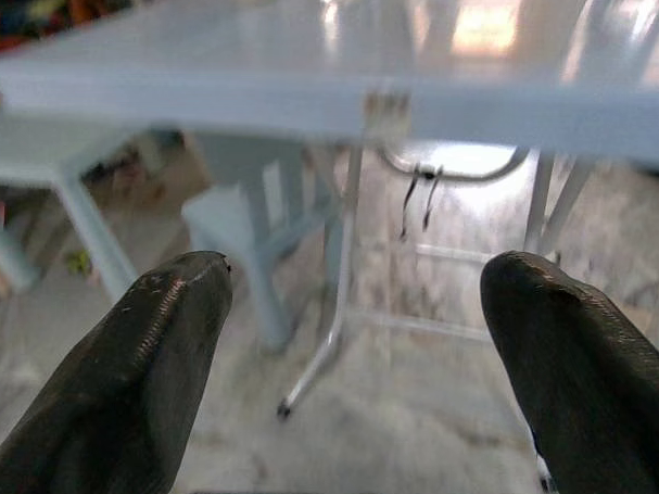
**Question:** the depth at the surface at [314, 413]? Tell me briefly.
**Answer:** Estimated at 35.7 inches.

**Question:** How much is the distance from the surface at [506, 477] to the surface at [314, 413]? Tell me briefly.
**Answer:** Straight line: 14.9 inches.

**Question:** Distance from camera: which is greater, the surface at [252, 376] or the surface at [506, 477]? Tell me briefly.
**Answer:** The surface at [252, 376].

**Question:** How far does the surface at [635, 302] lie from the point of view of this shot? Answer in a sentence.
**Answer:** It's 43.8 inches away.

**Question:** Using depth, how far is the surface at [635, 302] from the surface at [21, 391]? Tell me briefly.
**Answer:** Roughly 58.4 inches.

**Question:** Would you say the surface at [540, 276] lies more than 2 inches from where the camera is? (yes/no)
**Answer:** Yes

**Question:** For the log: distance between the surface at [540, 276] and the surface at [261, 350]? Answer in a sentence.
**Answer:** I get 39.0 inches.

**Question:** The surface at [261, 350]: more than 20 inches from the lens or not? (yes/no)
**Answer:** Yes

